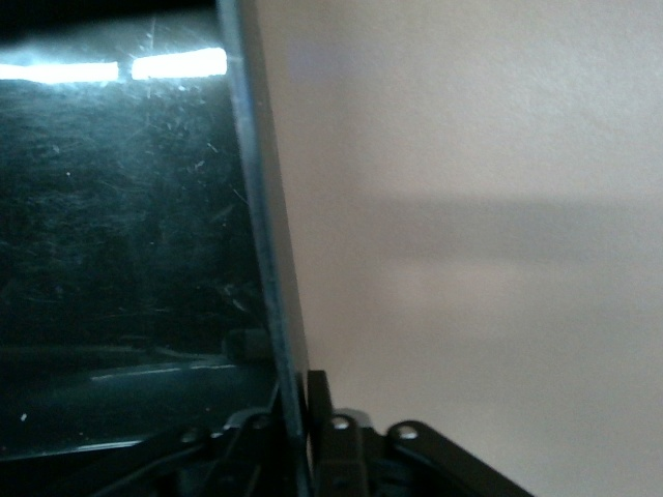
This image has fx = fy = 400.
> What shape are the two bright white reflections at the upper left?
They are elongated, roughly rectangular strips.
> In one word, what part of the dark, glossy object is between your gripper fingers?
Edge
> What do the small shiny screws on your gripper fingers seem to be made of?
They seem to be made of metal.
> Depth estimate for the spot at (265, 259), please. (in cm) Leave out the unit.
11.2
